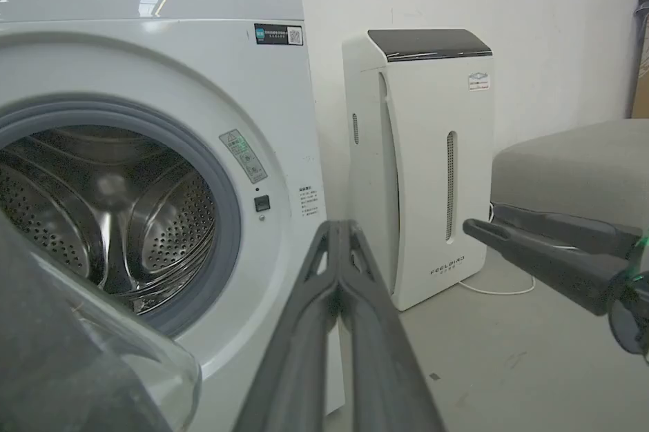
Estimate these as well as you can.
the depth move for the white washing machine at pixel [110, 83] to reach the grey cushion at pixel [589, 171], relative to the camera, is farther
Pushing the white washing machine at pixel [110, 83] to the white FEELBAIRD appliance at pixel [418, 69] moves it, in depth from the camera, farther
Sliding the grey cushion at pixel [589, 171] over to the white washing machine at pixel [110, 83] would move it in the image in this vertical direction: up.
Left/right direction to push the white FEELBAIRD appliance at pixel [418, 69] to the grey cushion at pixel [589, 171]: right.
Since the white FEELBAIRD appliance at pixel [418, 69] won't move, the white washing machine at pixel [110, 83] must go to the right in the image to meet it.
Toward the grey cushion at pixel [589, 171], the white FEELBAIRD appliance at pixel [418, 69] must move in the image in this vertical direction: down.
